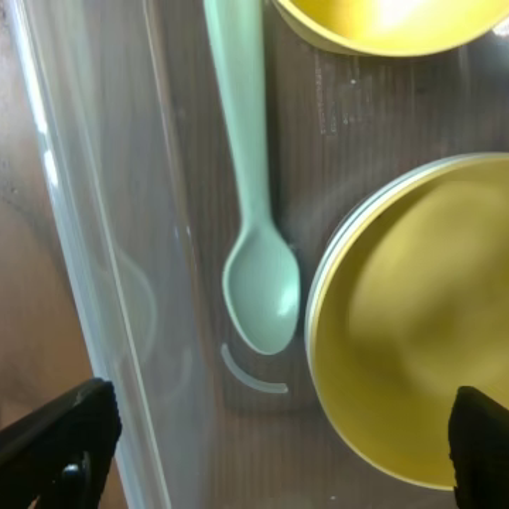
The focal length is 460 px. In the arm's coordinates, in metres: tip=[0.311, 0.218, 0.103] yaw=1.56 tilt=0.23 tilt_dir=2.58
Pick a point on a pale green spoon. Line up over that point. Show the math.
Pale green spoon: at (260, 276)
Going straight down, the gripper lands at: (247, 277)
Error right in the picture ~ 0.006 m
Error up in the picture ~ 0.000 m
Picture right, in the arm's axes = (cos(yaw), sin(yaw)) = (cos(1.56), sin(1.56)) = (0.011, 1.000)
Picture up, in the arm's axes = (-sin(yaw), cos(yaw)) = (-1.000, 0.011)
Move = error right * picture right + error up * picture up = 0.006 * (0.011, 1.000) + 0.000 * (-1.000, 0.011) = (0.000, 0.006) m
Goal = tip + move = (0.311, 0.218) + (0.000, 0.006) = (0.311, 0.224) m
Length of the move = sqrt(0.000**2 + 0.006**2) = 0.006 m
Lined up to begin with (within 0.02 m)? 0.006 < 0.02, so yes
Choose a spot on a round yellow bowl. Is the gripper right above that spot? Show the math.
Round yellow bowl: at (371, 27)
Going straight down, the gripper lands at: (247, 277)
Error right in the picture ~ 0.049 m
Error up in the picture ~ 0.101 m
Picture right, in the arm's axes = (cos(yaw), sin(yaw)) = (cos(1.56), sin(1.56)) = (0.011, 1.000)
Picture up, in the arm's axes = (-sin(yaw), cos(yaw)) = (-1.000, 0.011)
Move = error right * picture right + error up * picture up = 0.049 * (0.011, 1.000) + 0.101 * (-1.000, 0.011) = (-0.100, 0.050) m
Goal = tip + move = (0.311, 0.218) + (-0.100, 0.050) = (0.211, 0.268) m
Length of the move = sqrt((-0.100)**2 + 0.050**2) = 0.112 m
Lined up (within 0.02 m)? 0.112 >= 0.02, so no
